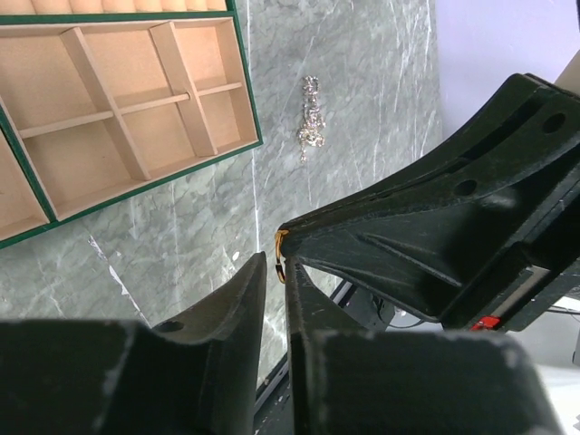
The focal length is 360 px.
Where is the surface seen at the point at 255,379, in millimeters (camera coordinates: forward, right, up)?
(122, -12, -55)

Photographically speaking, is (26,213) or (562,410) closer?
(26,213)

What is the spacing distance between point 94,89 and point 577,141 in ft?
0.676

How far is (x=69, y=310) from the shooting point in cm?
19.7

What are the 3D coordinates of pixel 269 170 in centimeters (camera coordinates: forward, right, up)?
(30.8, -1.7, 4.2)

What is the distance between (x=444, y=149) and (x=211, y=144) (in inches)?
5.57

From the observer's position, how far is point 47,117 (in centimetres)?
17.3

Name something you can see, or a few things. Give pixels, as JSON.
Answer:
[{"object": "fine pale chain", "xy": [309, 118]}]

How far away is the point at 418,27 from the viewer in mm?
510

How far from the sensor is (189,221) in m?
0.251

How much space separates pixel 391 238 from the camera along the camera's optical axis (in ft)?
0.483

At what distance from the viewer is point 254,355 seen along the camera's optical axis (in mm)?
116

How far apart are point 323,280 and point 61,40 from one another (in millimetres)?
316

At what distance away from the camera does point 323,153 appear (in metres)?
0.366

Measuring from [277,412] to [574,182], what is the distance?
1.117 feet

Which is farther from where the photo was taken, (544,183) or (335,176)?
(335,176)

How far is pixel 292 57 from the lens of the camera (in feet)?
1.021

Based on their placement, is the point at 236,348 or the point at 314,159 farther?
the point at 314,159
